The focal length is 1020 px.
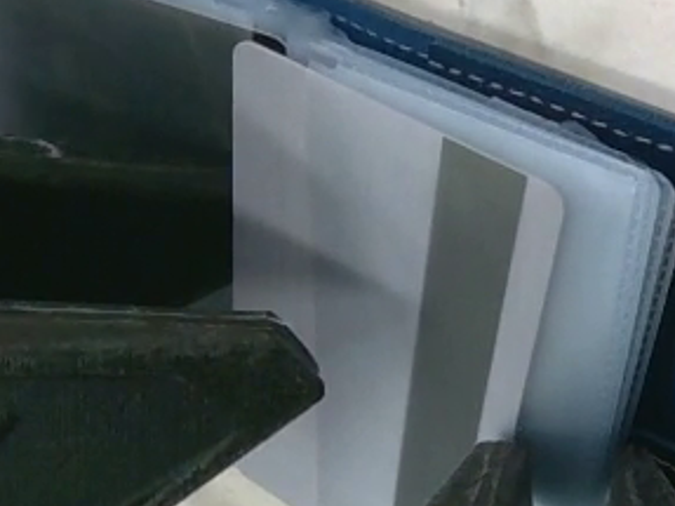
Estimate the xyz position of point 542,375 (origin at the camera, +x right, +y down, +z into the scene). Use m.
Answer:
(0.029, 0.017, 0.141)

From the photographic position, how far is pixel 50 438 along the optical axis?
0.137m

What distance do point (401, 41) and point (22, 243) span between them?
0.211 ft

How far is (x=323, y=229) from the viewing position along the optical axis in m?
0.155

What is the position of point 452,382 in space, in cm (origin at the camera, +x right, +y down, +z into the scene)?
(1.7, 1.9, 15.2)

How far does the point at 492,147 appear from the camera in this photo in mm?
133

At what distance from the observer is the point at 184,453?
0.466ft

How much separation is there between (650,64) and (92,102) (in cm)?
9.3

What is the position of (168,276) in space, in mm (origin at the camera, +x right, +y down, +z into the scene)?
(-25, 4, 171)

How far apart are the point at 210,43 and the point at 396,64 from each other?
2.9 cm

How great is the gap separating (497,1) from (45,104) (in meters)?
0.083

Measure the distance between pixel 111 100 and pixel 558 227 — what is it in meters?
0.079

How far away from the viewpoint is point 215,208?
6.51 inches

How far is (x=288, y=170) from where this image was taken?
15.5cm

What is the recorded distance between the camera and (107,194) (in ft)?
0.537

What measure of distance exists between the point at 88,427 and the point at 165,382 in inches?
0.43

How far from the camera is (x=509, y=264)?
0.451 ft

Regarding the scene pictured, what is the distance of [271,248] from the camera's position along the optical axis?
16.3 cm
